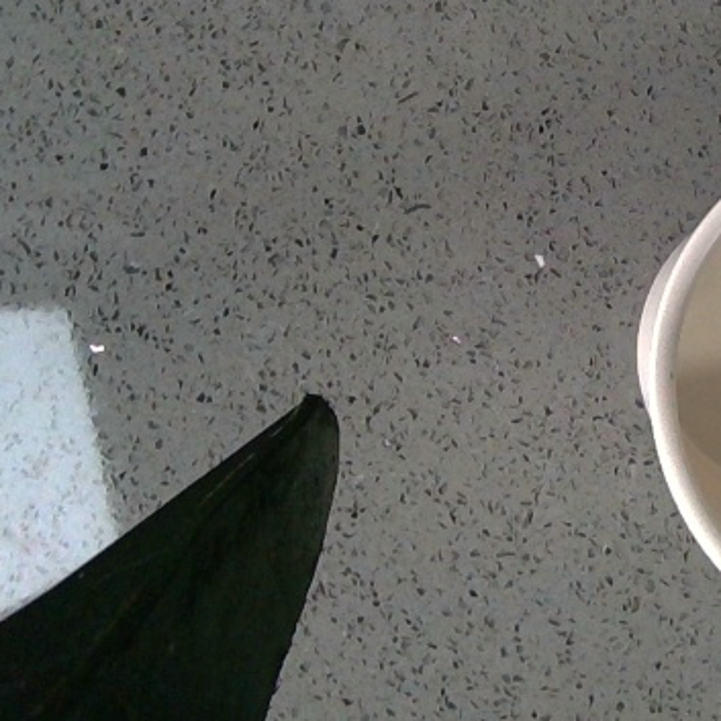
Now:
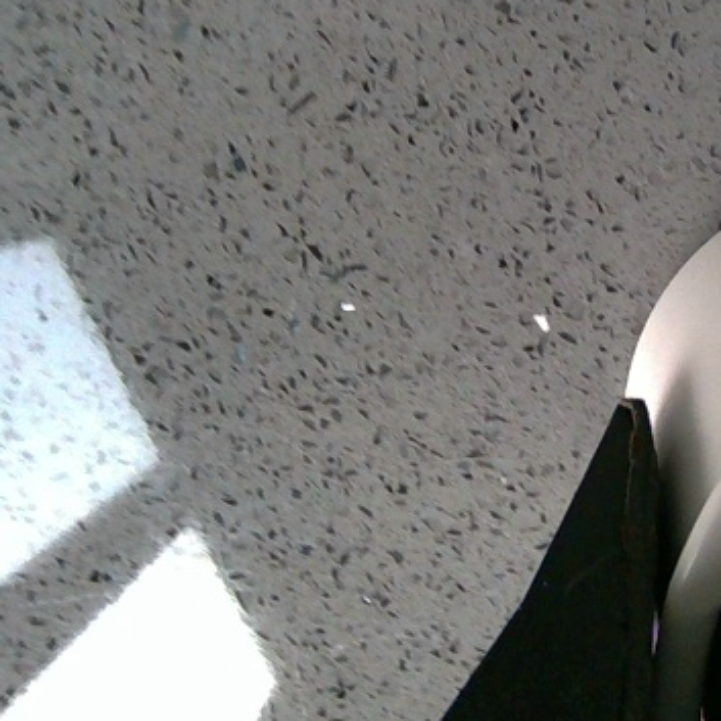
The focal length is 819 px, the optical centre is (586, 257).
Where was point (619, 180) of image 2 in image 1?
[603, 173]
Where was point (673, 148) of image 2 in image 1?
[640, 159]
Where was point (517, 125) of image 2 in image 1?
[543, 129]
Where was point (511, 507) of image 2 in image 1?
[499, 389]
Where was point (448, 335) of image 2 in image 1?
[476, 260]
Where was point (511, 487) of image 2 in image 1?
[502, 373]
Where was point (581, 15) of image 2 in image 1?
[592, 67]
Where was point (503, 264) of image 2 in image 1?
[520, 217]
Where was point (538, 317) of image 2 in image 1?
[537, 256]
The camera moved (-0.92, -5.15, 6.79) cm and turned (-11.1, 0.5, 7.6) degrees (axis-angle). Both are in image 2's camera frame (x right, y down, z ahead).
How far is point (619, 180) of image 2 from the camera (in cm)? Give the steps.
Same point in image 1: (603, 173)
Lens distortion: small
Corrected for the turn = (603, 173) rotated by (11.1, -0.5, -7.6) degrees = (574, 7)
Shift in y = 7 - 180 = -173 px
Pixels from centre = 7 - 257 = -250 px
Depth = (focal length * move down - pixels from centre * move ahead) / shift = (819 * (-5.15) - (-250) * 6.79) / (-173) = (-4217.85 - (-1697.5)) / (-173) = -2520.35 / (-173) = 14.6 cm
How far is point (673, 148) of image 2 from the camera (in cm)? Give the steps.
Same point in image 1: (640, 159)
Lens distortion: small
Corrected for the turn = (640, 159) rotated by (11.1, -0.5, -7.6) degrees = (610, -14)
Shift in y = -14 - 148 = -162 px
Pixels from centre = -14 - 257 = -271 px
Depth = (focal length * move down - pixels from centre * move ahead) / shift = (819 * (-5.15) - (-271) * 6.79) / (-162) = (-4217.85 - (-1840.09)) / (-162) = -2377.76 / (-162) = 14.7 cm
